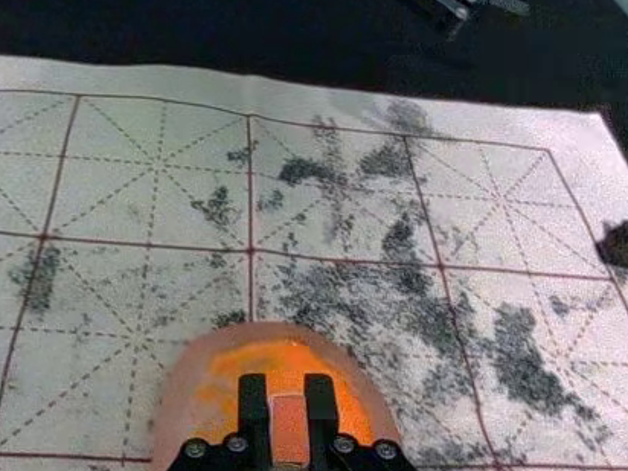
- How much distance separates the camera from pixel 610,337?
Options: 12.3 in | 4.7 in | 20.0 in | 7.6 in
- 12.3 in
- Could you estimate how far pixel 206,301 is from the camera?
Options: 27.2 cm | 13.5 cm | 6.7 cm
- 27.2 cm
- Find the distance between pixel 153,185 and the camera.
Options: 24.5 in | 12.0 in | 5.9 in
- 12.0 in
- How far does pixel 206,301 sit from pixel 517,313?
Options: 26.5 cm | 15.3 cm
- 15.3 cm
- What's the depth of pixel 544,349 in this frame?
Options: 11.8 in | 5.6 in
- 11.8 in
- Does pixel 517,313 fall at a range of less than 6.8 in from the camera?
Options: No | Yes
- No
